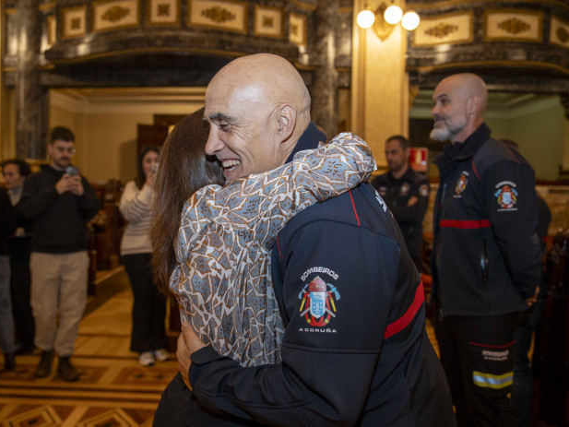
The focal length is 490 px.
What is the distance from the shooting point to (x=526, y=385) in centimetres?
268

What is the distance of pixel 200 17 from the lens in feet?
21.8

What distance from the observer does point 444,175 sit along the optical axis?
2.44 m

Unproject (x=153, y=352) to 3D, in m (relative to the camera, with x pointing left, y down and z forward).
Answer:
(1.09, 1.15, 4.04)

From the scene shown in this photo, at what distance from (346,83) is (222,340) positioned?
686cm

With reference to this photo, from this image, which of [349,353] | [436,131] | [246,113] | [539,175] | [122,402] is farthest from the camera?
[539,175]

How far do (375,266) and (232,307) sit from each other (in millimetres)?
288

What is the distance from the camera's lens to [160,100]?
1265cm

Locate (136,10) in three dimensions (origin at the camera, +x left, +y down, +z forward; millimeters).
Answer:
(2034, -2778, 6665)

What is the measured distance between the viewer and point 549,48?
23.4 feet

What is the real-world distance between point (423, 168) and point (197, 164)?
601cm

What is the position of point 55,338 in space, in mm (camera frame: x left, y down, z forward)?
(1716, 941, 3625)

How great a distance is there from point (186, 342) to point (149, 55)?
645 cm

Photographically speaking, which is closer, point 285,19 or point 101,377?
point 101,377

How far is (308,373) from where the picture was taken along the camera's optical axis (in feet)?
2.73

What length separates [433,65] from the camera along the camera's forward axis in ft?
23.6

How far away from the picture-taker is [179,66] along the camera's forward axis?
734 cm

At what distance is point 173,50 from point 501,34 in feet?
15.0

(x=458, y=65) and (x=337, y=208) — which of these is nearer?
(x=337, y=208)

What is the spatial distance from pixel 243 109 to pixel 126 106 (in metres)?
12.7

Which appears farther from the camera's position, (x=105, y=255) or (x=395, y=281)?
(x=105, y=255)

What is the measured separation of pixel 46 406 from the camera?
10.2ft

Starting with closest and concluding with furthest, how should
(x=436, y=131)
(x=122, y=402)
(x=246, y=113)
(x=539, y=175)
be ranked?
(x=246, y=113) → (x=436, y=131) → (x=122, y=402) → (x=539, y=175)
